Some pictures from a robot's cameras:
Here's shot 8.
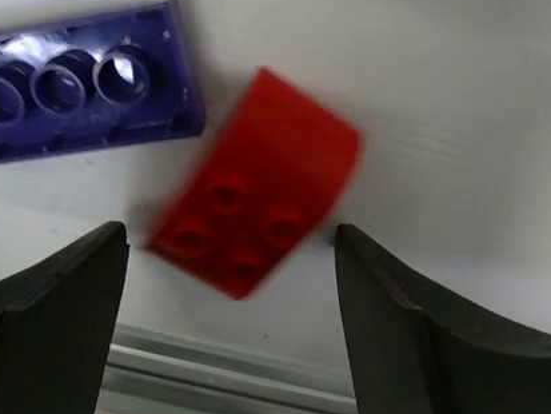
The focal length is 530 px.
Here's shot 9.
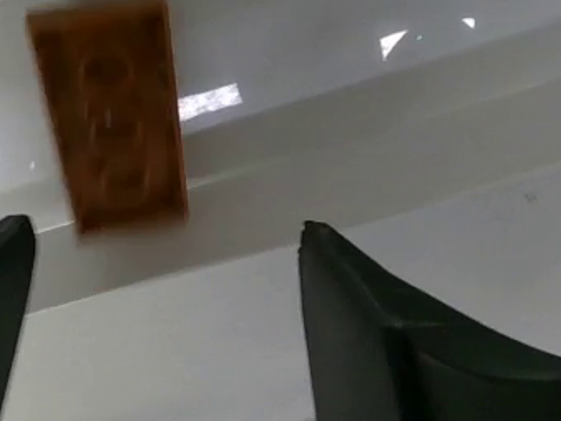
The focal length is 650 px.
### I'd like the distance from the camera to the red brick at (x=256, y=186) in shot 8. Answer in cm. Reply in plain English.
Maybe 13.0cm.

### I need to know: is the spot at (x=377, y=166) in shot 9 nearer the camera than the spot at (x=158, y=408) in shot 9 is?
yes

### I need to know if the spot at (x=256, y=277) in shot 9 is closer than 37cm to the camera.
yes

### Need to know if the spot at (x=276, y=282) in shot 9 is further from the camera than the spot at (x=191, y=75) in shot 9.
yes

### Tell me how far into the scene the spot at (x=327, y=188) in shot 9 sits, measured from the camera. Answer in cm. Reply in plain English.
Depth: 19.5cm.

